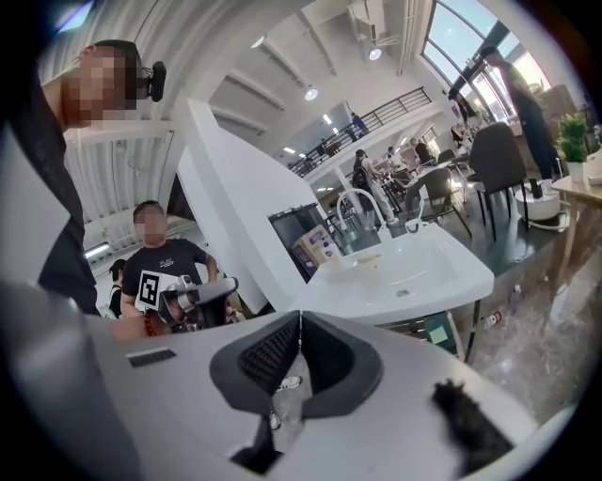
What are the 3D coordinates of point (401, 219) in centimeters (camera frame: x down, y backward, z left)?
(-45.3, -252.8, -199.1)

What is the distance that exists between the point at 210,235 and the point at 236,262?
18.55 inches

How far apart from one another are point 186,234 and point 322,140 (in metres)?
6.694

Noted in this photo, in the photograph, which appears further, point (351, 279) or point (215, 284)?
point (351, 279)

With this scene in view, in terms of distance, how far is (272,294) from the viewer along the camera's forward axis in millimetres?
970

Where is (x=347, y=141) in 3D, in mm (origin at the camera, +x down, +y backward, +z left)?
(-4459, -5384, -1980)

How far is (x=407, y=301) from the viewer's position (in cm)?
31.0

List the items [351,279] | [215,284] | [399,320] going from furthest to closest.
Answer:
[351,279] → [399,320] → [215,284]

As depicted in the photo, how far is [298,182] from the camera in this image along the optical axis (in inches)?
158.47

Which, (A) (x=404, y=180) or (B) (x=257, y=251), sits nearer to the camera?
(B) (x=257, y=251)

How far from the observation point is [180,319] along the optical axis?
186mm

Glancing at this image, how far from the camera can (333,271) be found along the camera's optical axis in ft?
2.482

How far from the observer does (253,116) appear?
15.682ft

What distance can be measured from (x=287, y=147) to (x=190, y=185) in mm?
6028

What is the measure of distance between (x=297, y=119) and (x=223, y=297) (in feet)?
24.206

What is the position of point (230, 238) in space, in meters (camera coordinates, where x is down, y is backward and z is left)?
(-0.025, -0.947, 0.512)

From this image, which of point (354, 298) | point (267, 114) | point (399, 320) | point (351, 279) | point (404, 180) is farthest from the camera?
point (267, 114)

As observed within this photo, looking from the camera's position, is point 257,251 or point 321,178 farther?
point 321,178

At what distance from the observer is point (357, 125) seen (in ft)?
15.409

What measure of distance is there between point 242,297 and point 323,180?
5.809m

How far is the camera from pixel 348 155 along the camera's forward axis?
5264mm

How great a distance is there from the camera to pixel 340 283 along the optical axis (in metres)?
0.606

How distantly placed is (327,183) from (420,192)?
4.154m
